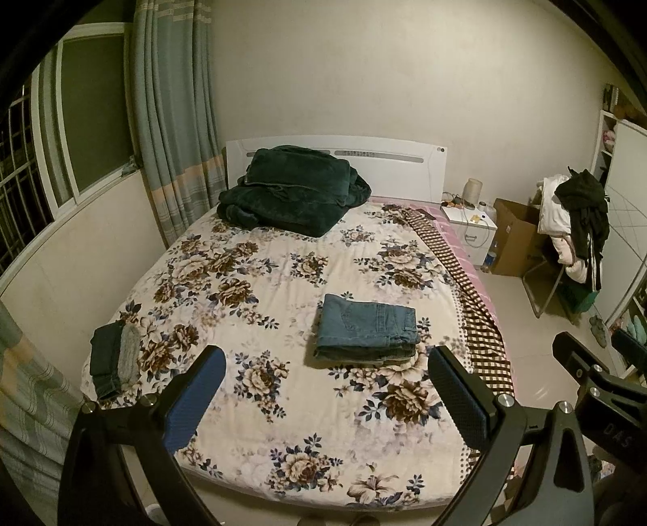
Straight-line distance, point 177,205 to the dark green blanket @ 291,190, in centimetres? About 82 centimetres apart.
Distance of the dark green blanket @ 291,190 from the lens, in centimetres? It's about 144 centimetres away.
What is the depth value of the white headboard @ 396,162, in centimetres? Around 171 centimetres.
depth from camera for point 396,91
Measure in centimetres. 144 centimetres or so.
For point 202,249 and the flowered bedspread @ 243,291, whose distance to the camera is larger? I'd go with point 202,249.
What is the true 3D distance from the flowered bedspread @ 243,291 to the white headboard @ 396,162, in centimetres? They're about 147 centimetres apart.
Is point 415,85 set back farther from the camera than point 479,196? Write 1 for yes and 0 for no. 0
